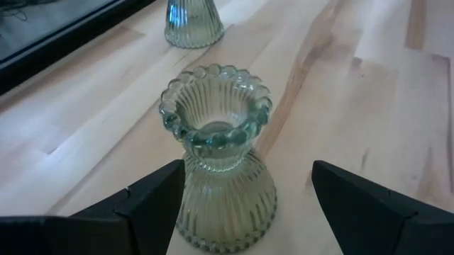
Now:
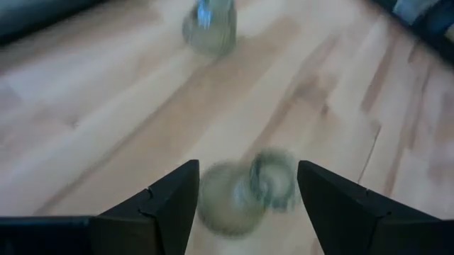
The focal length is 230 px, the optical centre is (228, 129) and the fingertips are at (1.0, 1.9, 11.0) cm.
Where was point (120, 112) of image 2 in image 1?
[104, 123]
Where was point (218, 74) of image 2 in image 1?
[210, 61]
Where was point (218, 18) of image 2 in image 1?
[197, 16]
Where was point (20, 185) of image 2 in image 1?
out of view
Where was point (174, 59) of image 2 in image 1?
[159, 62]
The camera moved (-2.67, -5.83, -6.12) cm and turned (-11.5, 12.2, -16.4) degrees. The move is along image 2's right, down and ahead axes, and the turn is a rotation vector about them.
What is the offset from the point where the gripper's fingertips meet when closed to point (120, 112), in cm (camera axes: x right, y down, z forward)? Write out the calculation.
Same point in image 1: (104, 123)
Lens distortion: small
Corrected for the turn = (104, 123) rotated by (11.5, -12.2, 16.4) degrees = (40, 21)
Parallax in y = 21 - 112 = -91 px
Pixels from centre = 21 - 129 = -108 px
Depth = (focal length · move down - pixels from centre · move ahead) / parallax = (230 · (-5.83) - (-108) · (-6.12)) / (-91) = (-1340.9 - 660.96) / (-91) = -2001.86 / (-91) = 22.0 cm
Right of the camera ≈ -10.5 cm
Down from the camera ≈ -1.7 cm
From the fingertips = (right, down, depth) - fingertips = (-10.5, -1.7, 22.0) - (1.0, 1.9, 11.0) = (-11.5, -3.6, 11.0) cm
Would the fingertips close on that exact spot? no
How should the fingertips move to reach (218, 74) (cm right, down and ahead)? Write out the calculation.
Same point in image 1: (210, 61)
Lens distortion: small
Corrected for the turn = (210, 61) rotated by (11.5, -12.2, 16.4) degrees = (186, -6)
Parallax in y = -6 - 74 = -80 px
Pixels from centre = -6 - 129 = -135 px
Depth = (focal length · move down - pixels from centre · move ahead) / parallax = (230 · (-5.83) - (-135) · (-6.12)) / (-80) = (-1340.9 - 826.2) / (-80) = -2167.1 / (-80) = 27.1 cm
Right of the camera ≈ -1.3 cm
Down from the camera ≈ -6.6 cm
From the fingertips = (right, down, depth) - fingertips = (-1.3, -6.6, 27.1) - (1.0, 1.9, 11.0) = (-2.3, -8.5, 16.1) cm
Would the fingertips close on that exact spot? no
